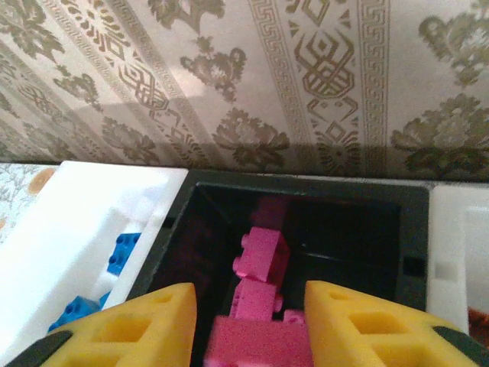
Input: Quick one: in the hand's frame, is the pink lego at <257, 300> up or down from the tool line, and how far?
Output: down 5.4 centimeters
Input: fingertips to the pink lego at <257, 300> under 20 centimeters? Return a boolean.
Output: true
